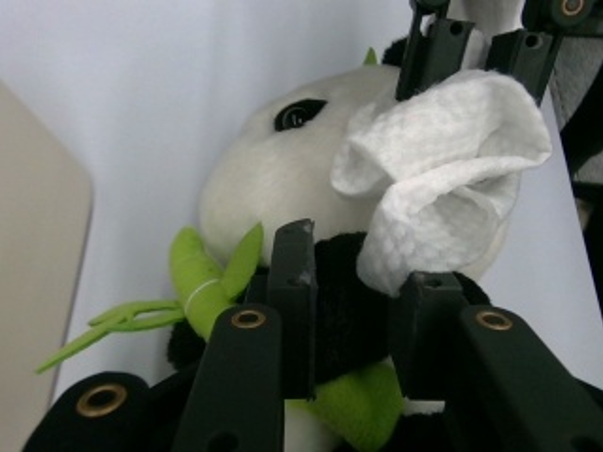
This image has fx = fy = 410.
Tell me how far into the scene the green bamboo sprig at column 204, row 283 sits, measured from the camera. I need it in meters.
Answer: 0.130
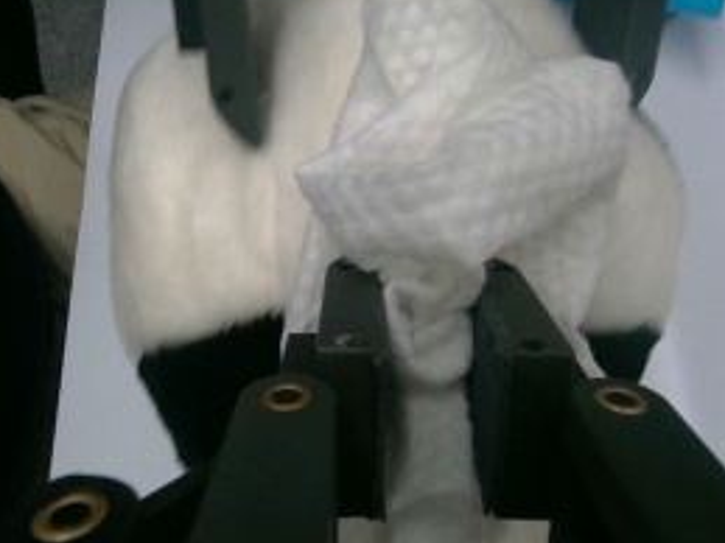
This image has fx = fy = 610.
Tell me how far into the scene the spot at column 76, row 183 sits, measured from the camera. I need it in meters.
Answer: 0.339
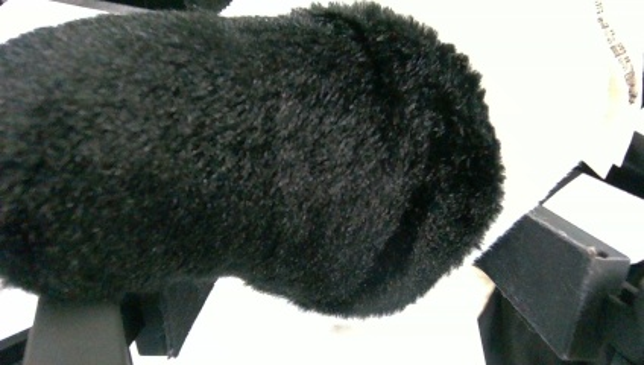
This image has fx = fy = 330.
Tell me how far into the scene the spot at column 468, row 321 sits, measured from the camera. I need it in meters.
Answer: 0.237
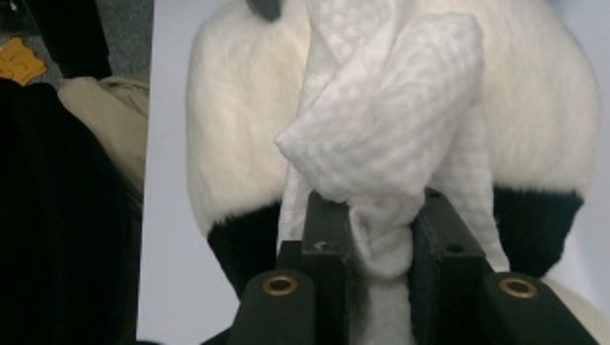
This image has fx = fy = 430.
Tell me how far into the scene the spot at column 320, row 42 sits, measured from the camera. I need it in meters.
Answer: 0.100
